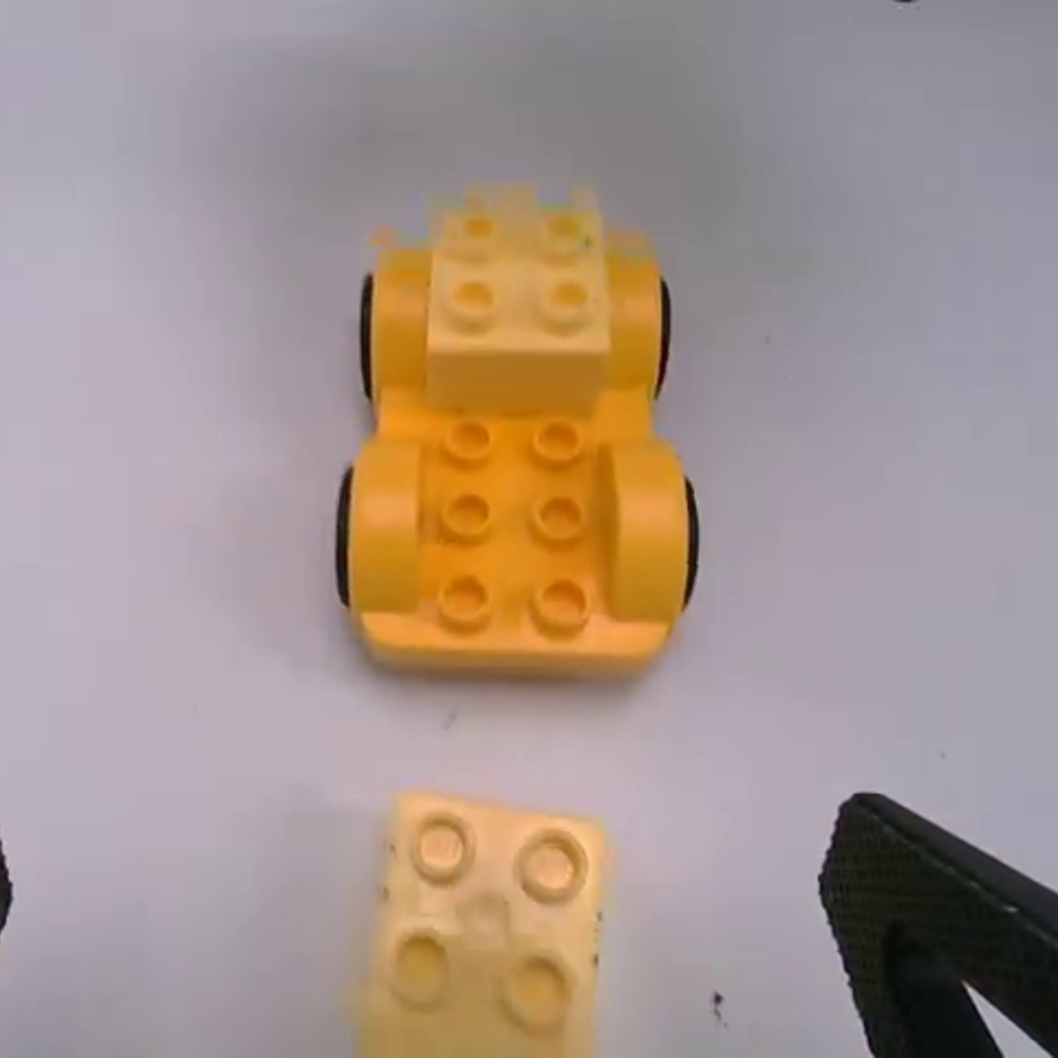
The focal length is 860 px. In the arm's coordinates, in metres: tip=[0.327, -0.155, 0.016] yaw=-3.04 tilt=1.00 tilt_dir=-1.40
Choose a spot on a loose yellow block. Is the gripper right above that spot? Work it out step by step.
Loose yellow block: at (483, 929)
Going straight down, the gripper lands at: (442, 894)
Gap right in the picture: about 0.006 m
Gap up in the picture: about -0.005 m
Picture right, in the arm's axes = (cos(yaw), sin(yaw)) = (cos(-3.04), sin(-3.04)) = (-0.995, -0.101)
Picture up, in the arm's axes = (-sin(yaw), cos(yaw)) = (0.101, -0.995)
Move = gap right * picture right + gap up * picture up = 0.006 * (-0.995, -0.101) + (-0.005) * (0.101, -0.995) = (-0.006, 0.004) m
Goal = tip + move = (0.327, -0.155) + (-0.006, 0.004) = (0.321, -0.151) m
Distance to move = sqrt((-0.006)^2 + 0.004^2) = 0.007 m
Lined up (within 0.02 m)? 0.007 < 0.02, so yes
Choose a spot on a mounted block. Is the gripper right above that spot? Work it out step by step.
Mounted block: at (516, 340)
Going straight down, the gripper lands at: (442, 894)
Gap right in the picture: about 0.016 m
Gap up in the picture: about 0.086 m
Picture right, in the arm's axes = (cos(yaw), sin(yaw)) = (cos(-3.04), sin(-3.04)) = (-0.995, -0.101)
Picture up, in the arm's axes = (-sin(yaw), cos(yaw)) = (0.101, -0.995)
Move = gap right * picture right + gap up * picture up = 0.016 * (-0.995, -0.101) + 0.086 * (0.101, -0.995) = (-0.007, -0.087) m
Goal = tip + move = (0.327, -0.155) + (-0.007, -0.087) = (0.320, -0.242) m
Distance to move = sqrt((-0.007)^2 + (-0.087)^2) = 0.087 m
Lined up (within 0.02 m)? 0.087 >= 0.02, so no
